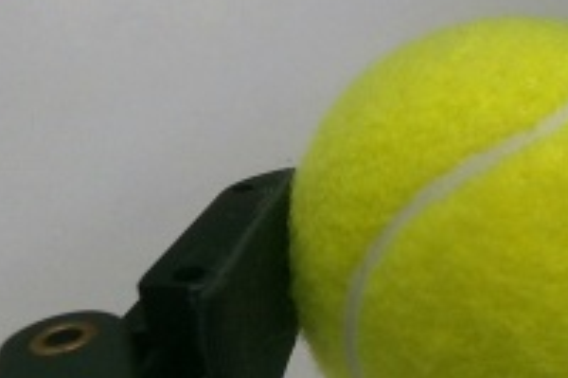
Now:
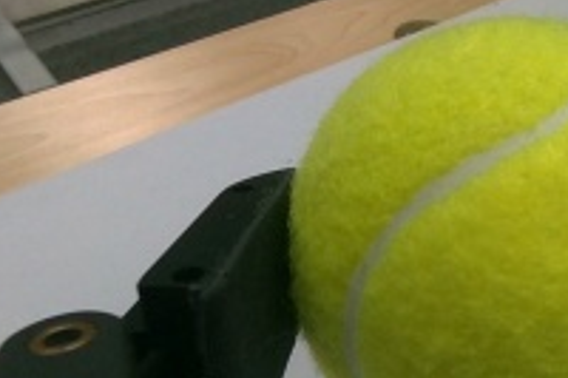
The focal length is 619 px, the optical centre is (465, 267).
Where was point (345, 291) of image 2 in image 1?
moved
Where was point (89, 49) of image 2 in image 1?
out of view
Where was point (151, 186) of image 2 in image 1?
out of view
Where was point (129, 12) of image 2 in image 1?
out of view
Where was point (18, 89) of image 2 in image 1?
out of view
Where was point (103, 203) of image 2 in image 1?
out of view
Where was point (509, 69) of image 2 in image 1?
moved
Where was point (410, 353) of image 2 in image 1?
moved
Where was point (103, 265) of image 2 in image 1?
out of view
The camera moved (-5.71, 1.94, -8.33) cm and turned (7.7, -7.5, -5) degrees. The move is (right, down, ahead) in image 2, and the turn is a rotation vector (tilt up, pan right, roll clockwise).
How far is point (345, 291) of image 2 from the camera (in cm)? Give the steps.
In image 1: it moved, so can't triangulate
Depth ≈ 8.6 cm
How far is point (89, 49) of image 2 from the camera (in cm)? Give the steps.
In image 1: out of view, so can't triangulate
Depth ≈ 149.2 cm
